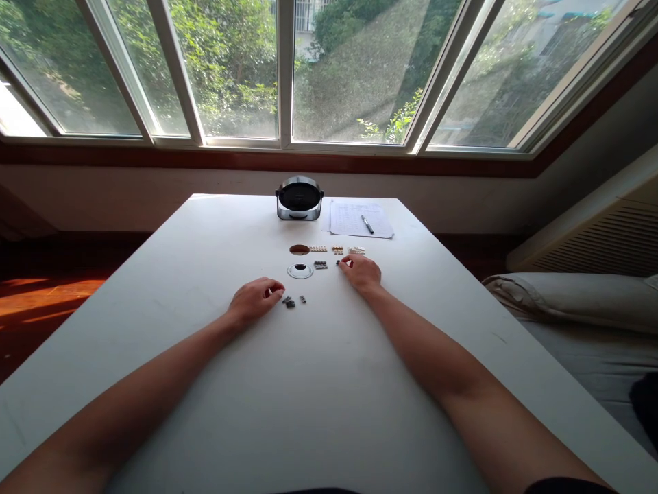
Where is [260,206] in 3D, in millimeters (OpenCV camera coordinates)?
(-278, -217, 835)

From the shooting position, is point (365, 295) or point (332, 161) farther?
point (332, 161)

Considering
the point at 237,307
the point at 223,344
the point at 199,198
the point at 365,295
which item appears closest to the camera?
the point at 223,344

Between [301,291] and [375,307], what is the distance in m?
0.165

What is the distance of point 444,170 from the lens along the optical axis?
5.221ft

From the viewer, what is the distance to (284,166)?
4.974 feet

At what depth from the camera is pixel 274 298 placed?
42.4cm

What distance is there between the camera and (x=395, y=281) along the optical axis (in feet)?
1.838

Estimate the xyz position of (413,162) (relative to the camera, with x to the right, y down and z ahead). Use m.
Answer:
(0.528, -0.717, 1.448)

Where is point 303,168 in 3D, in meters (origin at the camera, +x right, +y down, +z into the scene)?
(-0.197, -0.769, 1.562)

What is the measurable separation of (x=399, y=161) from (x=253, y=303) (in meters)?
1.467

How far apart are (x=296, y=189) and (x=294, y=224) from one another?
161mm

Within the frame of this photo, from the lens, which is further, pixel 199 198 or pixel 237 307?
pixel 199 198

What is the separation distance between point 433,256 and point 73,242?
7.974 ft

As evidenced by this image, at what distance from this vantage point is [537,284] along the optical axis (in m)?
1.039

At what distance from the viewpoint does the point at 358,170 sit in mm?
1605

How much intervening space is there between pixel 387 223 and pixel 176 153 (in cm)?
135.9

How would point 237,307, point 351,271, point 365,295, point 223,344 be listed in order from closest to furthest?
1. point 223,344
2. point 237,307
3. point 365,295
4. point 351,271

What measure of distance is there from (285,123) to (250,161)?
1.451ft

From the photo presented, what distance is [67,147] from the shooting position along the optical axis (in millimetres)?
1132

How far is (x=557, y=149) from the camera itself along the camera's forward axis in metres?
1.490

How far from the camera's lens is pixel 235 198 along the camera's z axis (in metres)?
0.864

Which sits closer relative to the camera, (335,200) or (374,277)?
(374,277)
